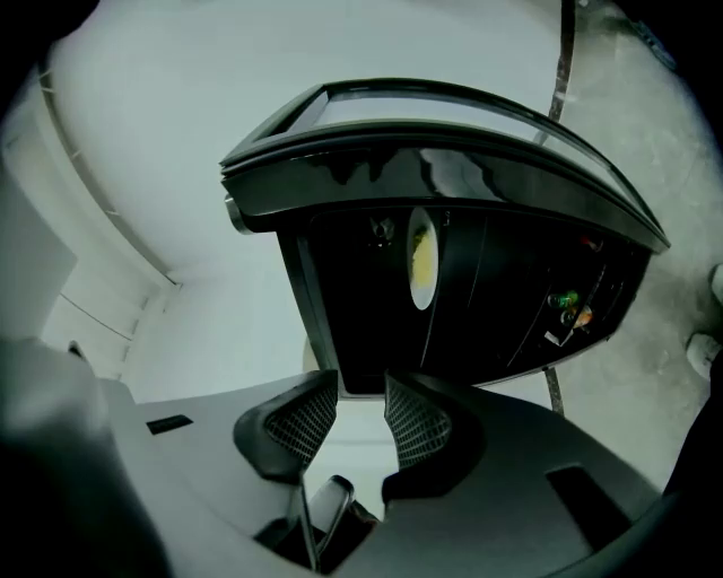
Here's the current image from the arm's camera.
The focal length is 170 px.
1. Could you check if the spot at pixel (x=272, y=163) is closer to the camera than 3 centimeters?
no
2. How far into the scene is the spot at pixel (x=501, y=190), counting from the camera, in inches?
around 3.5 inches
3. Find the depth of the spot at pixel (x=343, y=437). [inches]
around 21.7 inches
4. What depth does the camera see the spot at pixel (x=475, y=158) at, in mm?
around 72 millimeters
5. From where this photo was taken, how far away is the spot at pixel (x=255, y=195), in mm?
around 93 millimeters
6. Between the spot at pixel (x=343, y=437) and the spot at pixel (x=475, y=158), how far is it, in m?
around 0.837 meters
